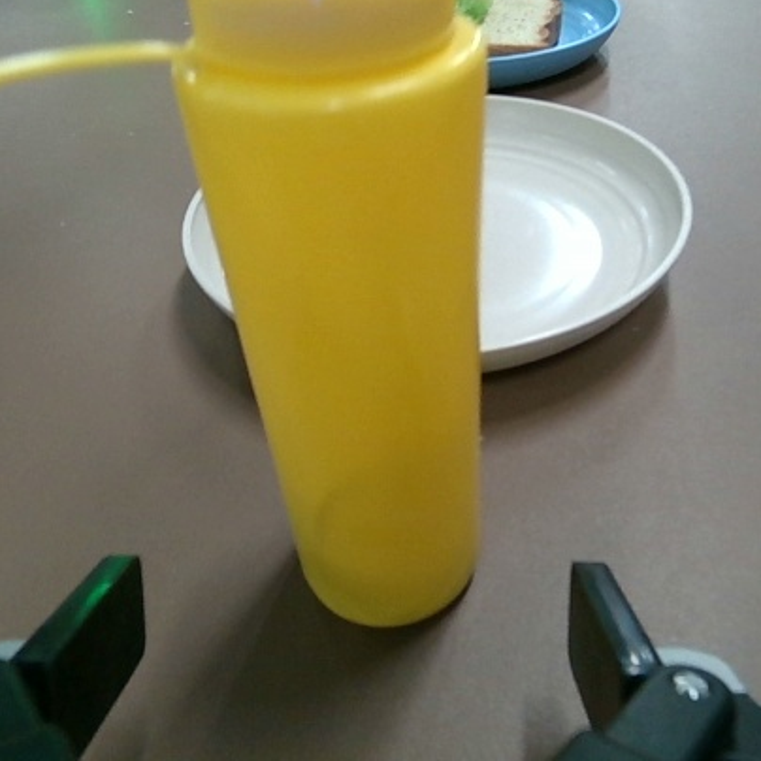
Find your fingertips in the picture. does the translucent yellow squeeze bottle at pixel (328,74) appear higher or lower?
Higher.

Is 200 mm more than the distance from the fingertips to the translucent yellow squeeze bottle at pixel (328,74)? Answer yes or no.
Yes.

